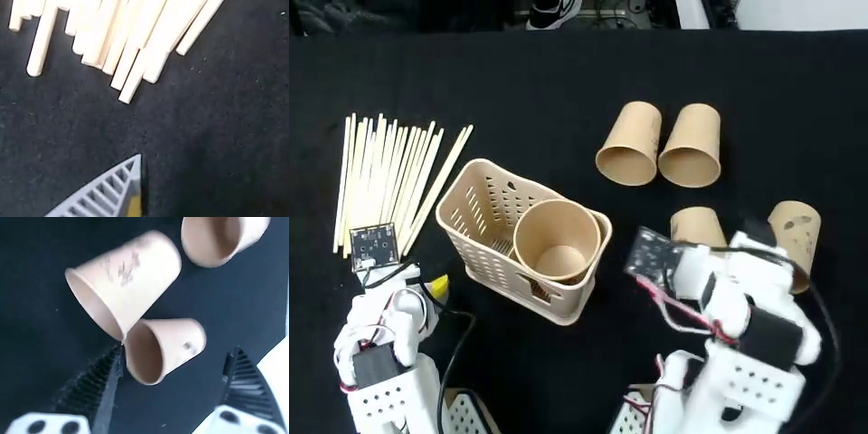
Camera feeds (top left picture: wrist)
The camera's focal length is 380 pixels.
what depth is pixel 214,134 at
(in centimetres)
Close to 17.2 centimetres.
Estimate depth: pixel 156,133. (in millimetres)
It's about 180 millimetres away.
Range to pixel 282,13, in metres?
I'd say 0.172 metres.
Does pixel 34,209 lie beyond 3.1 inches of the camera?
yes
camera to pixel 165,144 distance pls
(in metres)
Maybe 0.178 metres.
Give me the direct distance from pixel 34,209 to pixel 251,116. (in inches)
~4.5 inches
